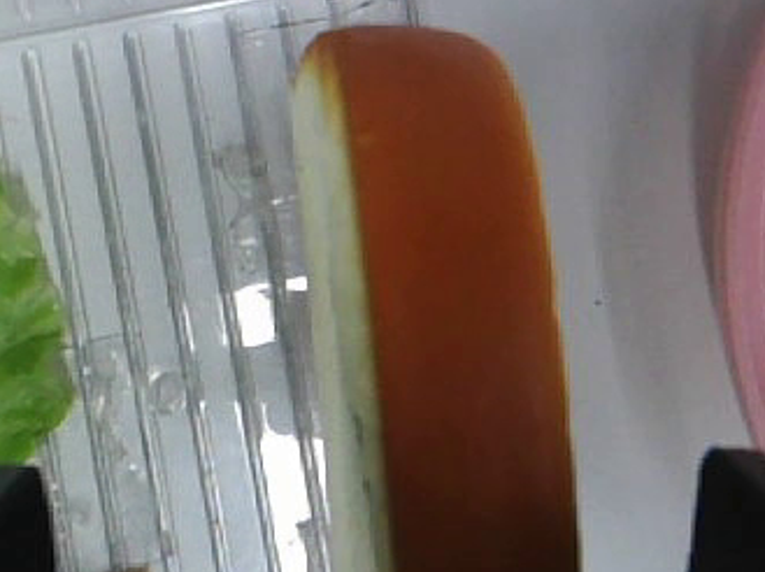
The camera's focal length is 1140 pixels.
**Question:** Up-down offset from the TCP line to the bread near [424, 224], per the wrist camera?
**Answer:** up by 1.4 inches

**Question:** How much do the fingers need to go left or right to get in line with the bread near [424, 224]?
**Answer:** right by 0.2 inches

